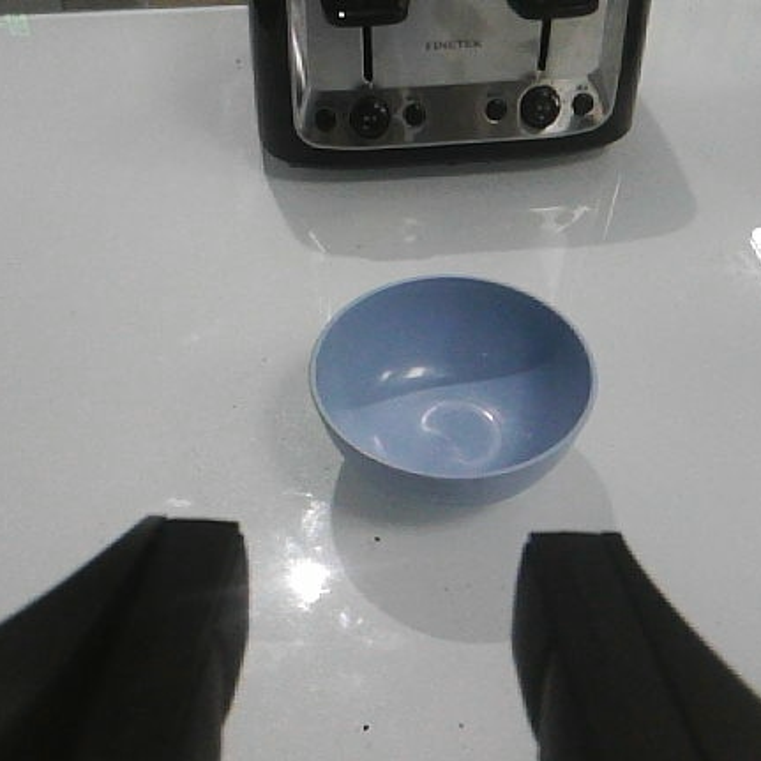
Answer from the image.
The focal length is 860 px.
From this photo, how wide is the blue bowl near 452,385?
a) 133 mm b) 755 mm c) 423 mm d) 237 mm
a
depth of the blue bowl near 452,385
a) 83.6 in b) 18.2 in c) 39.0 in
b
